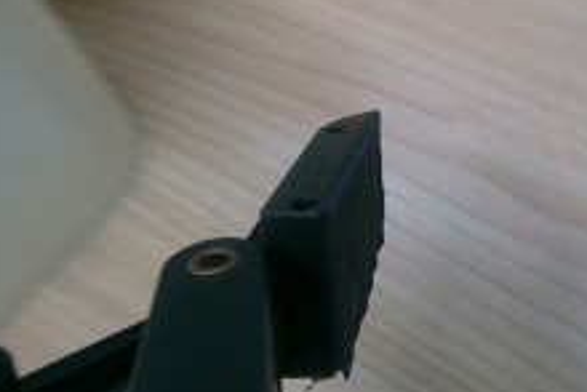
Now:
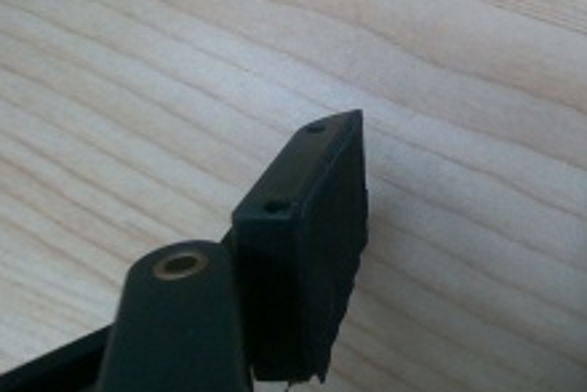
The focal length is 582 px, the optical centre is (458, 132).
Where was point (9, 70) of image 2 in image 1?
[245, 189]
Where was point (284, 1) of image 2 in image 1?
[430, 153]
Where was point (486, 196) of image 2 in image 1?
[568, 307]
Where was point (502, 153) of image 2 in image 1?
[579, 277]
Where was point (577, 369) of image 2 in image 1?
out of view
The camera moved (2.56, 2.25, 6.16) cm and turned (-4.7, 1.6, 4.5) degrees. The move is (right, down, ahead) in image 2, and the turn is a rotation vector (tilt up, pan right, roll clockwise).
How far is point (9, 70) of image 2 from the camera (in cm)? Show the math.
Same point in image 1: (245, 189)
Lens distortion: small
Without the rotation = (245, 189) rotated by (4.7, -1.6, -4.5) degrees = (231, 159)
Shift in x = 231 - 9 = 222 px
Pixels from centre = 231 - 458 = -227 px
Depth = (focal length * move right - pixels from centre * move ahead) / shift = (582 * 2.56 - (-227) * 6.16) / 222 = (1489.92 - (-1398.32)) / 222 = 2888.24 / 222 = 13.0 cm
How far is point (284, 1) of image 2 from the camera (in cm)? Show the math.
Same point in image 1: (430, 153)
Lens distortion: small
Without the rotation = (430, 153) rotated by (4.7, -1.6, -4.5) degrees = (414, 108)
Shift in x = 414 - 284 = 130 px
Pixels from centre = 414 - 458 = -44 px
Depth = (focal length * move right - pixels from centre * move ahead) / shift = (582 * 2.56 - (-44) * 6.16) / 130 = (1489.92 - (-271.04)) / 130 = 1760.96 / 130 = 13.5 cm
